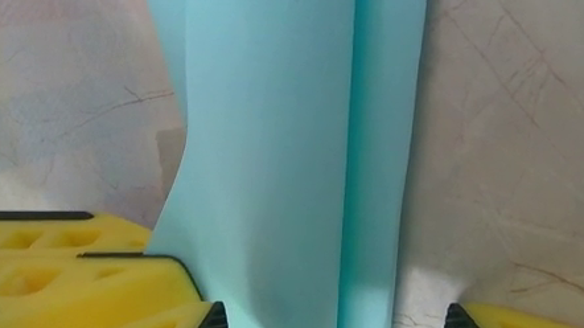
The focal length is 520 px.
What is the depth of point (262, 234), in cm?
9.0
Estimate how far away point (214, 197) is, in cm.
9.3
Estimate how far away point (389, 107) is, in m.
0.08
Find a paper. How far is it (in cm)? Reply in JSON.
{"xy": [267, 80], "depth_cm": 8.1}
